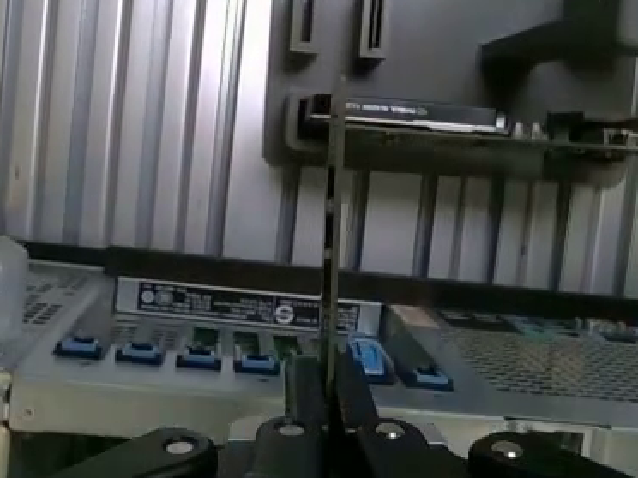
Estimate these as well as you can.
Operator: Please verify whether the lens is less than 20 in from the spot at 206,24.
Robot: Yes
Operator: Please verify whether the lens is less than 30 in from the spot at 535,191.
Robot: Yes
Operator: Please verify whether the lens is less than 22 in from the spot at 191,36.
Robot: Yes
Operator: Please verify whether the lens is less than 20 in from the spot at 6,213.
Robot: Yes
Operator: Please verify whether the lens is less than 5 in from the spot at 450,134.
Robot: No
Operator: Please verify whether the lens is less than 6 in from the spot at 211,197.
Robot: No
